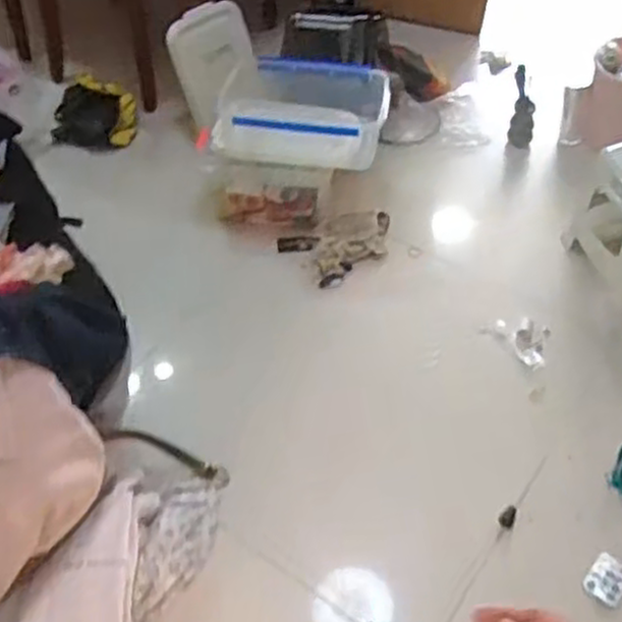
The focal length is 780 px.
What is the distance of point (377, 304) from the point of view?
1653mm

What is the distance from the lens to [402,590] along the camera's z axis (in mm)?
1292

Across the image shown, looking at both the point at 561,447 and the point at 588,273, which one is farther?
the point at 588,273

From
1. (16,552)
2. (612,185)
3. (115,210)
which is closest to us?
(16,552)

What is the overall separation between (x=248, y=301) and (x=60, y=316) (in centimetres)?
55.8

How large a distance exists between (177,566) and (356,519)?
315mm

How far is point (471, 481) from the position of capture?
139.7 centimetres

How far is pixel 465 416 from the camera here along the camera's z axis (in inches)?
58.03

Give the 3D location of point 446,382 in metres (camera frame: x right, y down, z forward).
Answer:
(0.263, 0.137, 1.521)

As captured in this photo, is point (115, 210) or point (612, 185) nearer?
point (612, 185)

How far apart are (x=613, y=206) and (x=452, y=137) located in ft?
1.876

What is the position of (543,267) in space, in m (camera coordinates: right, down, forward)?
(0.497, -0.095, 1.665)

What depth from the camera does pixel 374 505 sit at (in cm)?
138.9

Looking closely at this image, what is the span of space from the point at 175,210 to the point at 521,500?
3.669ft

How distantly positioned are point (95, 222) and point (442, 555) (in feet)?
3.850

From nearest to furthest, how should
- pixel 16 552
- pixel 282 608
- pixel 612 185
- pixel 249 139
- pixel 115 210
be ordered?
pixel 16 552, pixel 282 608, pixel 612 185, pixel 249 139, pixel 115 210

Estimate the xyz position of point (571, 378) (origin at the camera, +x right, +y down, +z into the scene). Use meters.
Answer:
(0.498, 0.127, 1.498)

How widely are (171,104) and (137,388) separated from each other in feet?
3.322

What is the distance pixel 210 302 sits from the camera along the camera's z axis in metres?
1.767

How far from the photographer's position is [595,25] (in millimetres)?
2388

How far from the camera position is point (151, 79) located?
7.160ft

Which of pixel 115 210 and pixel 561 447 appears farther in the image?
pixel 115 210

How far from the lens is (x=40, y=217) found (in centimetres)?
152.9
